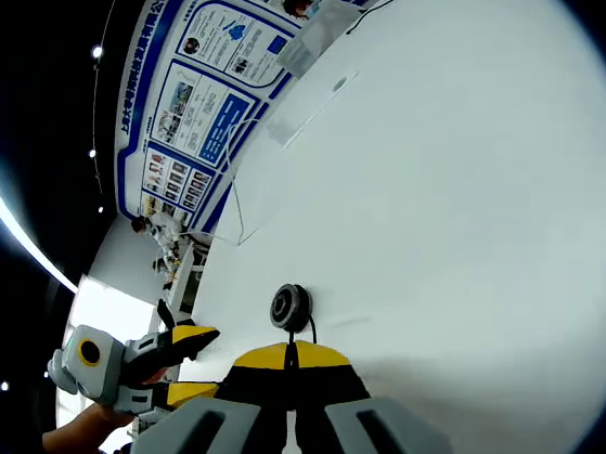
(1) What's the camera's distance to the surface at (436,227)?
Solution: 12 cm
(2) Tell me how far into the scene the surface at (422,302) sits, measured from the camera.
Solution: 11 cm
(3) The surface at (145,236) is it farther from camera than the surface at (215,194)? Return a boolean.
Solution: True
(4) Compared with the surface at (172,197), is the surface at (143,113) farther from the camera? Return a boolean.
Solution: False
